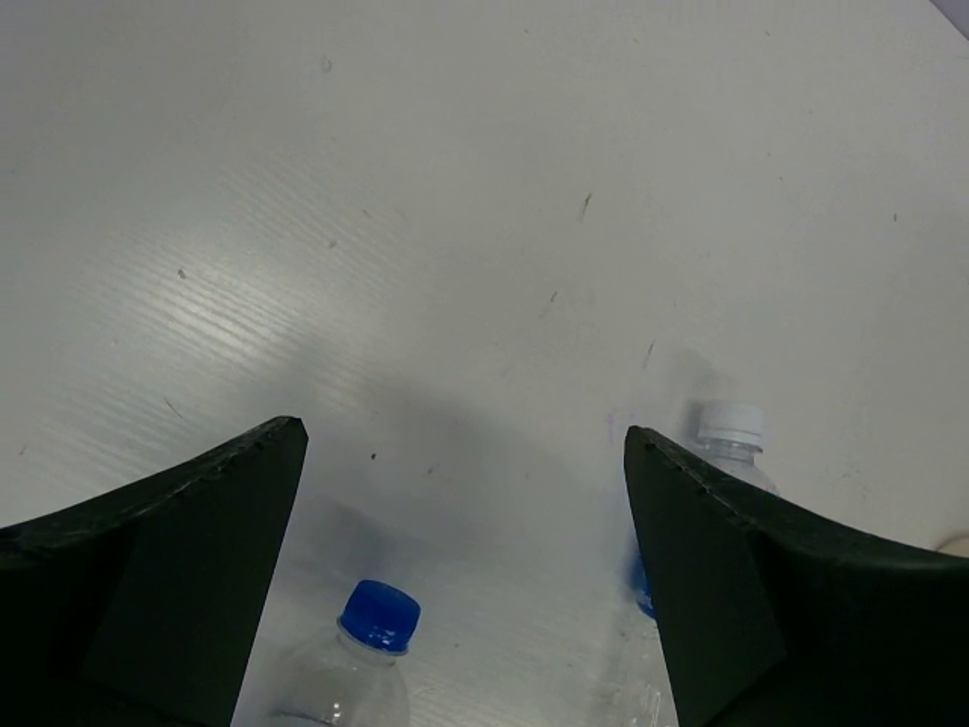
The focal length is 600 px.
Could you tell me how far to the left or right the bottle located at (344, 680) is from the fingers?
(A) 2in to the right (B) 2in to the left
B
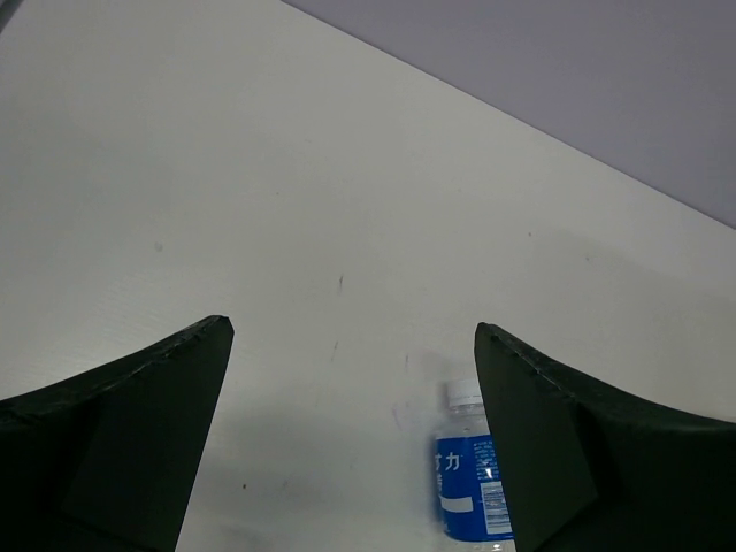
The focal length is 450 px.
Could you tell me how far to the left or right the bottle is from the fingers?
(A) 3in to the right (B) 3in to the left
A
